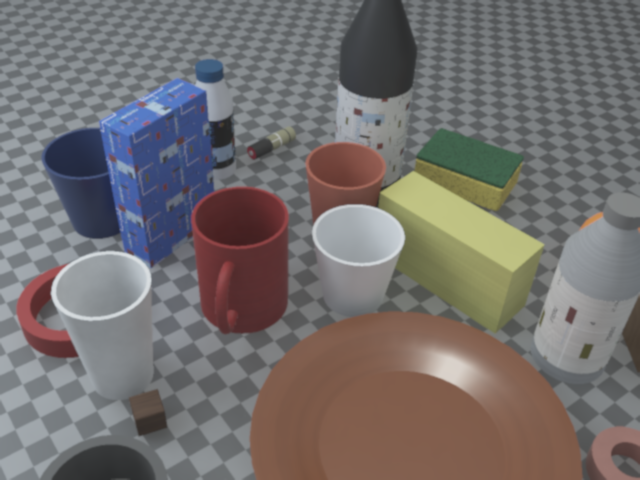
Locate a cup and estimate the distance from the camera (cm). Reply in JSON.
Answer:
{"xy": [83, 193], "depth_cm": 72.6}

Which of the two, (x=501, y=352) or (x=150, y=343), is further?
(x=501, y=352)

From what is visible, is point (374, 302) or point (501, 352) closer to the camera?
point (501, 352)

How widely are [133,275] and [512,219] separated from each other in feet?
1.421

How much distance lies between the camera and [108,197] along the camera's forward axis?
2.430ft

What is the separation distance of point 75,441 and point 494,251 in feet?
1.287

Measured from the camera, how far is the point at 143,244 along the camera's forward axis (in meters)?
0.731

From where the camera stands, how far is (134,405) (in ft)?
1.961

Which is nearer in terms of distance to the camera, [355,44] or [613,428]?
[613,428]

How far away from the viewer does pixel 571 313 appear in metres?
0.611

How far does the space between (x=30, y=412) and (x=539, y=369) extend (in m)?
0.445

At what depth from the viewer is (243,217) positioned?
70.2 centimetres

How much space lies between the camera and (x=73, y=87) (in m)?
1.007

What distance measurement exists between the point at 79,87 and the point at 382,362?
1.991ft

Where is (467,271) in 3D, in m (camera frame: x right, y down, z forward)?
(0.137, 0.029, 0.686)

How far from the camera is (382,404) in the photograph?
0.631 meters

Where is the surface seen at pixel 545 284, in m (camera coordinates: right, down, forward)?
(0.229, 0.045, 0.752)

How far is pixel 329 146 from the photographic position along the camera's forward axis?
2.477 feet
